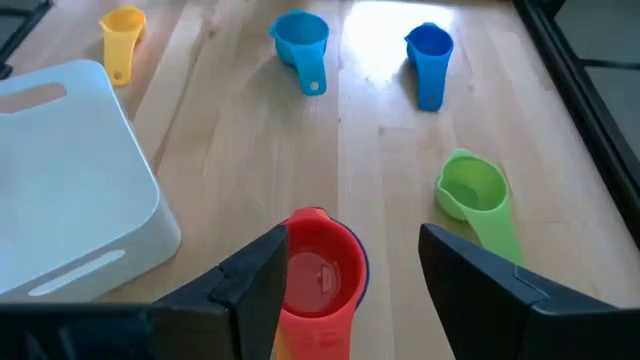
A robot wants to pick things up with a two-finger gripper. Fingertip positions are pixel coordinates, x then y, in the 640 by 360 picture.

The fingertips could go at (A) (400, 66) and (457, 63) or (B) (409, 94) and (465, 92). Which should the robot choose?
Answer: A

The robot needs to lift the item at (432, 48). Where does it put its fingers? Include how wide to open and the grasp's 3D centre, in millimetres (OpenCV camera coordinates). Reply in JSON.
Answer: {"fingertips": [[401, 68], [455, 68]], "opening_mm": 75, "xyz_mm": [143, -150, 431]}

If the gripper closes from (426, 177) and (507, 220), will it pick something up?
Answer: Yes

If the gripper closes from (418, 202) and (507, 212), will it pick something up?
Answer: Yes

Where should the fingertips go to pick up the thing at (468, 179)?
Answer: [[464, 201], [506, 277]]

